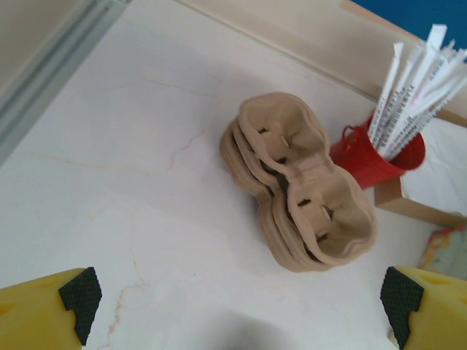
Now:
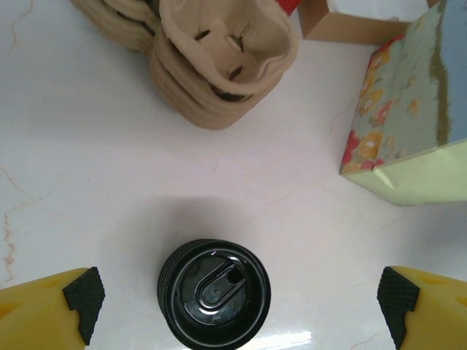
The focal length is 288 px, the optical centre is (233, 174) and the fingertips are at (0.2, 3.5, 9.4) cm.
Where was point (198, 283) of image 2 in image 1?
out of view
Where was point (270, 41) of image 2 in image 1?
[355, 222]
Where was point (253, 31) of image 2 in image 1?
[344, 211]
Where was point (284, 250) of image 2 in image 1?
out of view
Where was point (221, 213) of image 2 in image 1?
[275, 341]
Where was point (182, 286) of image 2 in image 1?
out of view
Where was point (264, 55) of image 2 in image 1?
[349, 231]
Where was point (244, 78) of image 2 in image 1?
[330, 246]
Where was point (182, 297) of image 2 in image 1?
out of view
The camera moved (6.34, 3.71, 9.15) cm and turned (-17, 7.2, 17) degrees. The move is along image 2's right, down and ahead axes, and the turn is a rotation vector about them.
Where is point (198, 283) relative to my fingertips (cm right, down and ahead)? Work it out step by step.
In image 1: out of view, so can't triangulate
Estimated depth: about 24.8 cm
Right of the camera = (x - centre x) * depth / focal length = (198 - 233) * 24.8 / 288 = -3.0 cm
Down from the camera = (y - centre y) * depth / focal length = (283 - 174) * 24.8 / 288 = 9.4 cm
Offset = (right, down, depth) - fingertips = (-3.0, 9.4, 24.8) - (0.2, 3.5, 9.4) = (-3.2, 5.9, 15.4) cm
If I closed now, would that point be between the fingertips? no
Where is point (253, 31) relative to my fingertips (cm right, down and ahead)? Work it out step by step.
In image 1: (344, 211)
Lens distortion: small
Without the rotation = (344, 211) rotated by (17, -7.2, -17) degrees = (300, 98)
Shift in y = 98 - 31 = 67 px
Pixels from centre = 98 - 174 = -76 px
Depth = (focal length * move down - pixels from centre * move ahead) / shift = (288 * 3.71 - (-76) * 9.15) / 67 = (1068.48 - (-695.4)) / 67 = 1763.88 / 67 = 26.3 cm
Right of the camera = (x - centre x) * depth / focal length = (253 - 233) * 26.3 / 288 = 1.8 cm
Down from the camera = (y - centre y) * depth / focal length = (31 - 174) * 26.3 / 288 = -13.1 cm
Offset = (right, down, depth) - fingertips = (1.8, -13.1, 26.3) - (0.2, 3.5, 9.4) = (1.6, -16.6, 16.9) cm
If I closed now, would that point be between the fingertips? no
